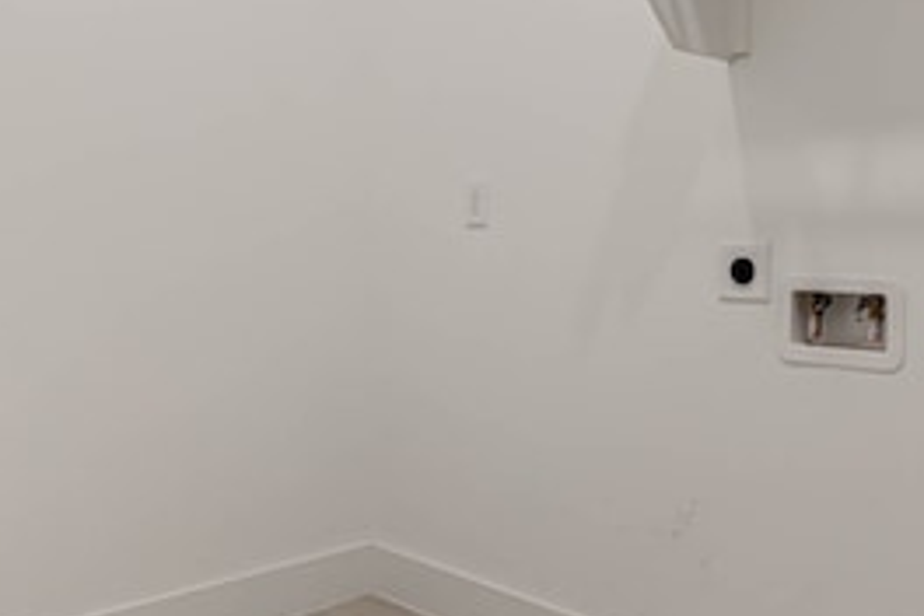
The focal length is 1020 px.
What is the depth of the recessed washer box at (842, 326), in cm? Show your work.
Edge pixels: (785, 324), (904, 324)
Real size: about 21.4 cm
Apparent size = 904 - 785 = 119 px
Depth = focal length * real size / apparent size = 1020 * 21.4 / 119 = 183.4 cm
